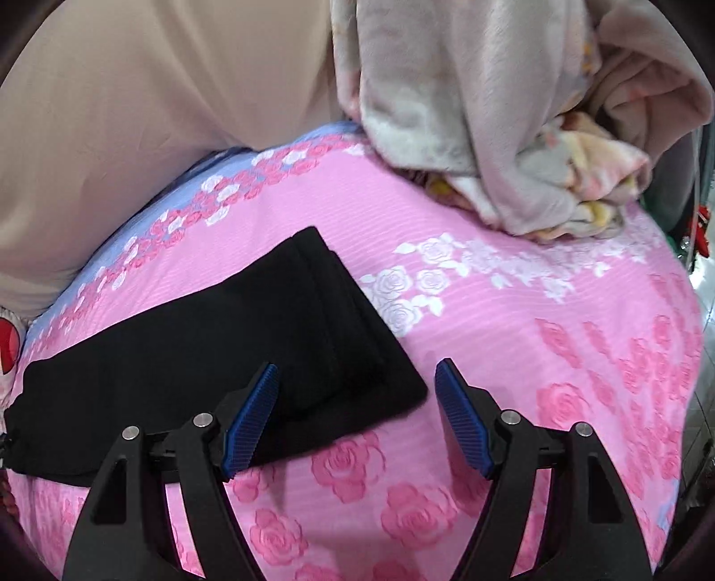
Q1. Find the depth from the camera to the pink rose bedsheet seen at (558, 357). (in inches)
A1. The pink rose bedsheet seen at (558, 357) sits about 4.3 in away.

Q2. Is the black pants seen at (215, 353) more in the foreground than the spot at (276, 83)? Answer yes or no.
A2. yes

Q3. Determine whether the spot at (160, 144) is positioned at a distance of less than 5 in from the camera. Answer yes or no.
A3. no

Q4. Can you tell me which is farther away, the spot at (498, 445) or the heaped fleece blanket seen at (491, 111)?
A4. I'd go with the heaped fleece blanket seen at (491, 111).

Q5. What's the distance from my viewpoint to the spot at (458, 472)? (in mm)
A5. Looks like 89 mm.

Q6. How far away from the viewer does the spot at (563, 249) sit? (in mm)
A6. 196 mm, roughly.

